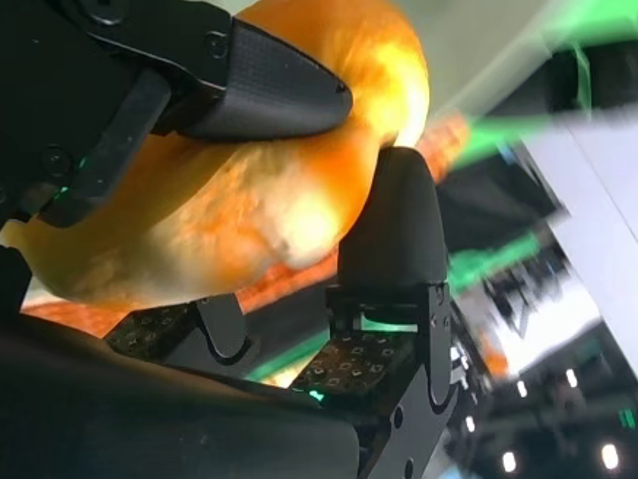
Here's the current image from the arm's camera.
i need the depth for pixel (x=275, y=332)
91.5 centimeters
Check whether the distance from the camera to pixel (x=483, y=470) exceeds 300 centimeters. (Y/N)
Y
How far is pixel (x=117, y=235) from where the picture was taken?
9.1 centimeters
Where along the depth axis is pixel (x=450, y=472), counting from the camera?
109.1 centimeters
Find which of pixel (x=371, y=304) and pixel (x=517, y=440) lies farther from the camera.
Pixel (x=517, y=440)
